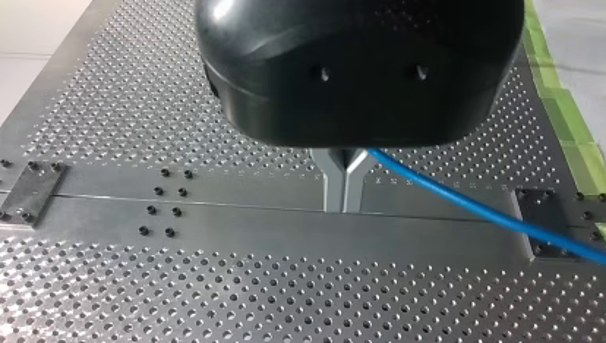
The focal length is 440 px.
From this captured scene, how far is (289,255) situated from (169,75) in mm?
383

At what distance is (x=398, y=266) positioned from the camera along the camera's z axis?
492 millimetres

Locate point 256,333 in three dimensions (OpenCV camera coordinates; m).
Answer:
(-0.046, 0.162, 0.441)

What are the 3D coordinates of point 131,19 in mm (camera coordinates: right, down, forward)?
(-312, -275, 824)

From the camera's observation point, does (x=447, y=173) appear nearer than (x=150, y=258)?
No

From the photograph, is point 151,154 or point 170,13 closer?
point 151,154

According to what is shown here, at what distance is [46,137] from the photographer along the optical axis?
623 mm

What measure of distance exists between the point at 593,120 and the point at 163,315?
0.643 m

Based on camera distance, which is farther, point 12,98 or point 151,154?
point 12,98

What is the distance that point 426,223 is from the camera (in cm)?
53.0

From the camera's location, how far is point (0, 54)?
190.8cm

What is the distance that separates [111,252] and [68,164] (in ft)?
0.529

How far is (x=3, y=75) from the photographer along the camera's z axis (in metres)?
1.826

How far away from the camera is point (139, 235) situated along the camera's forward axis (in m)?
0.518

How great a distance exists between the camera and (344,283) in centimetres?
47.7

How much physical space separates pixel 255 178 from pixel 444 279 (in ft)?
0.852

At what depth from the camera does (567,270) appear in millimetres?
488
